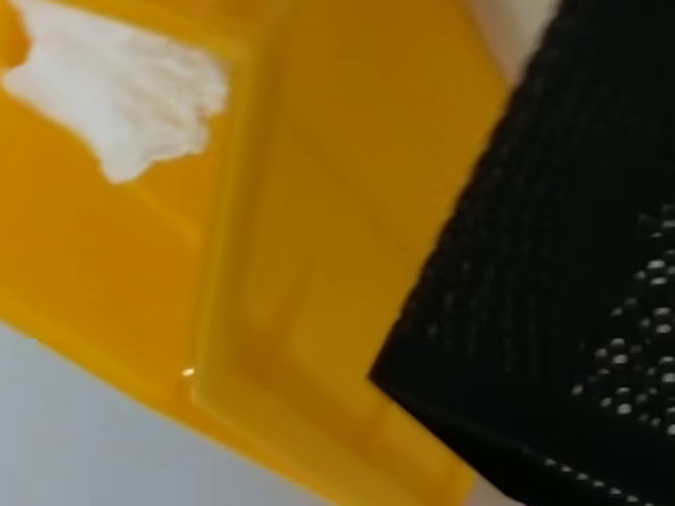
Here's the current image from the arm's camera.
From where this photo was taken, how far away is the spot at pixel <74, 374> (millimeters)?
Its depth is about 551mm.
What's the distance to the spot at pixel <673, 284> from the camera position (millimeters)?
164mm.
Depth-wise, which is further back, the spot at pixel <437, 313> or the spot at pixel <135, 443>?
The spot at pixel <135, 443>.
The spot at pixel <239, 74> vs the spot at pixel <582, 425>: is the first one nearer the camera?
No
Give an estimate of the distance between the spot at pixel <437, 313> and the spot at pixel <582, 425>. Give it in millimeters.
Roughly 27mm.
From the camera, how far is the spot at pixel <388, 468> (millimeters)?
It's roughly 328mm from the lens.
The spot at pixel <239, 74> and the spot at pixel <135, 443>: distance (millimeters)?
Approximately 318mm.
